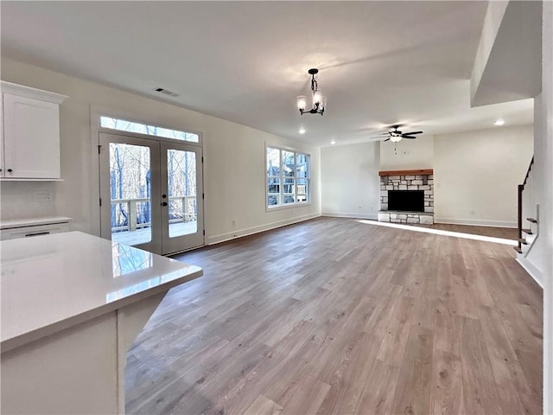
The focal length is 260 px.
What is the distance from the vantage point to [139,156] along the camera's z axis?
4082mm

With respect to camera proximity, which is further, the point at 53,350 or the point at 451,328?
the point at 451,328

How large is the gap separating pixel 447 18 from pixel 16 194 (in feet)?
15.6

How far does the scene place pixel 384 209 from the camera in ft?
27.7

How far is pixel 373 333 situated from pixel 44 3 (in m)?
3.73

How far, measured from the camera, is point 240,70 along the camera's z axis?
3191mm

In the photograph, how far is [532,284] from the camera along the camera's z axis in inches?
120

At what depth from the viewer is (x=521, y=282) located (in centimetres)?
313

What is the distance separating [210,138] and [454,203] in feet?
23.1

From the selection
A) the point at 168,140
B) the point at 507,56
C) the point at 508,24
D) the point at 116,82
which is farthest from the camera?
the point at 168,140

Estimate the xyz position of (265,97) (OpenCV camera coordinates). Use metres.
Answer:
(-0.17, -1.78, 4.16)

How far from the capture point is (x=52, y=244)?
4.69ft

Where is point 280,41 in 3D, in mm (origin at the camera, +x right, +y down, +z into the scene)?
(39, -1658, 2562)

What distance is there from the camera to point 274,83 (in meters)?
3.59

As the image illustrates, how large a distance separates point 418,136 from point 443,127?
3.60 ft

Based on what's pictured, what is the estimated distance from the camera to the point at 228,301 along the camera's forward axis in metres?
2.67

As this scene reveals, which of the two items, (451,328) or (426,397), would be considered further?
(451,328)

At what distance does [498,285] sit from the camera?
3.04 m

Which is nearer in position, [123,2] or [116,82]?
[123,2]

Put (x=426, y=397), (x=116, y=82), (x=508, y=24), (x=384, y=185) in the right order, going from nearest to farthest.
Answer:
(x=426, y=397) → (x=508, y=24) → (x=116, y=82) → (x=384, y=185)

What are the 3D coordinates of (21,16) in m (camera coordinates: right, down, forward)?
(-2.17, -1.62, 2.18)

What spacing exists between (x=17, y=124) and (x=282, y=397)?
3.59 metres

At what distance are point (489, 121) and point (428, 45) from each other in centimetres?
474
